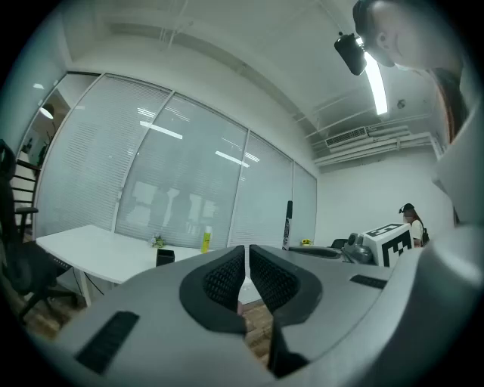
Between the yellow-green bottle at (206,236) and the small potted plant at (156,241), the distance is 41.7 cm.
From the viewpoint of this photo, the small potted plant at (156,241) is 71.5 cm away.
